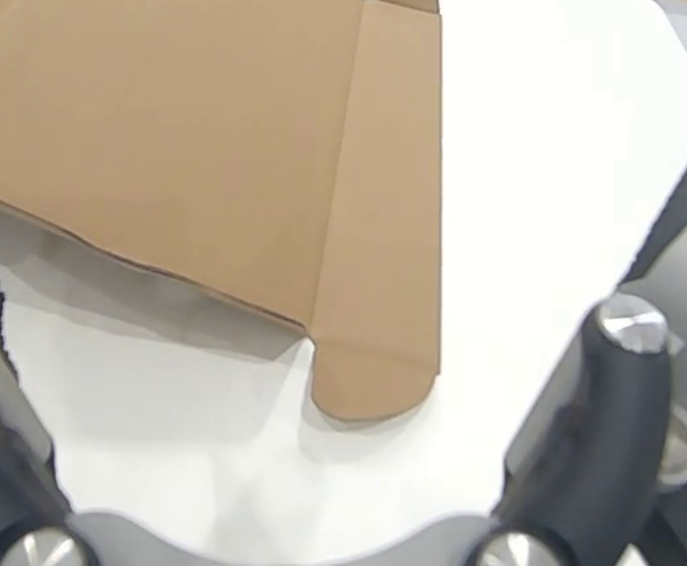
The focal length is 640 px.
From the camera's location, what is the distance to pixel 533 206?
15.88 inches

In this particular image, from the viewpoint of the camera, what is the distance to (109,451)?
0.900 feet

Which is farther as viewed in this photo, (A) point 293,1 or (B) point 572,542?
(A) point 293,1

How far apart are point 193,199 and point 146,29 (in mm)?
117

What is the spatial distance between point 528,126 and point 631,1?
0.240 metres

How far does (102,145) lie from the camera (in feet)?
0.976

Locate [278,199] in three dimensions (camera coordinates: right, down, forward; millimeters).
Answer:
(-35, -44, 343)

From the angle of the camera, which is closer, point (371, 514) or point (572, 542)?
point (572, 542)

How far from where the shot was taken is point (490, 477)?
307 mm

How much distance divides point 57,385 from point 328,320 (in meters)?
0.128

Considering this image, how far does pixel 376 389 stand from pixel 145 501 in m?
0.108

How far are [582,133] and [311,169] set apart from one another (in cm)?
21.0

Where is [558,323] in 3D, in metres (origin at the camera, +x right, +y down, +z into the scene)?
(0.115, 0.021, 0.361)

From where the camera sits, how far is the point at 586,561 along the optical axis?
7.1cm

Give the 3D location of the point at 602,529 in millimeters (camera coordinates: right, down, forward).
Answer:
(27, 25, 73)

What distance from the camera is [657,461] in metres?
0.078

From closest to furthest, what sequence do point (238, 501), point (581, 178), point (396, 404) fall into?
point (238, 501)
point (396, 404)
point (581, 178)

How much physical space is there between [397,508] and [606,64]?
0.394 meters

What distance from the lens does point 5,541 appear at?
68 millimetres

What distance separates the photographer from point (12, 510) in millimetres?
71

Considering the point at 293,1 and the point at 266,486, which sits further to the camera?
the point at 293,1

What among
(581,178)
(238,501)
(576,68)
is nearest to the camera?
(238,501)

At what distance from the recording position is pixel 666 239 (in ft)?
0.304
